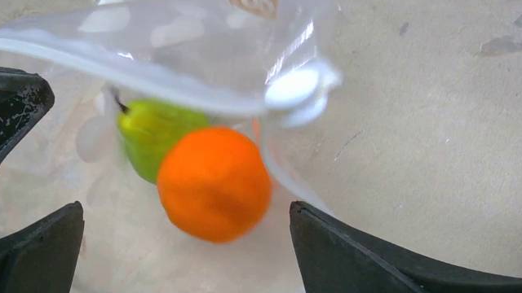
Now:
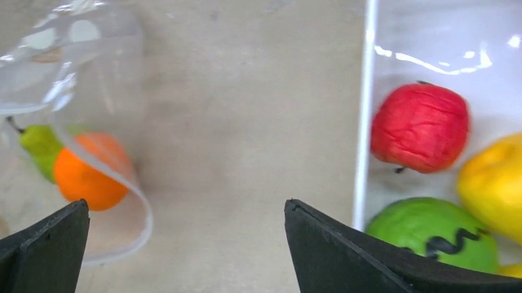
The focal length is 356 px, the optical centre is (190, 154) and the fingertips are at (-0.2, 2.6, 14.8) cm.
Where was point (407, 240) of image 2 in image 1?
out of view
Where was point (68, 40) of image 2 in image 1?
out of view
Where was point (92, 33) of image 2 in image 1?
out of view
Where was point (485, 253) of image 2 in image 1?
out of view
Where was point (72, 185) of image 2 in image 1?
[180, 197]
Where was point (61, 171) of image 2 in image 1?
[173, 172]
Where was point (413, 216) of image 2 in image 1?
out of view
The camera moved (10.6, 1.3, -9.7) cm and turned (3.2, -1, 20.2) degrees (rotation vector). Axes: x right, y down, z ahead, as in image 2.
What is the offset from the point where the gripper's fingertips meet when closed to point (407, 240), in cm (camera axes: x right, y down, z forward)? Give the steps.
In image 1: out of view, so can't triangulate
Depth by eye ≈ 22.9 cm
Right of the camera ≈ 14.1 cm
Down from the camera ≈ 5.6 cm
Offset = (right, down, depth) - fingertips = (14.1, 5.6, 22.9) - (-0.2, 2.6, 14.8) = (14.3, 3.0, 8.1) cm
Is that point where the fingertips would close? no
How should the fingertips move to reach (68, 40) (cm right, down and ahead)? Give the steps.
In image 1: out of view, so can't triangulate
Depth by eye ≈ 33.9 cm
Right of the camera ≈ -11.7 cm
Down from the camera ≈ -11.0 cm
Offset = (right, down, depth) - fingertips = (-11.7, -11.0, 33.9) - (-0.2, 2.6, 14.8) = (-11.5, -13.6, 19.1) cm
Is that point where the fingertips would close? no
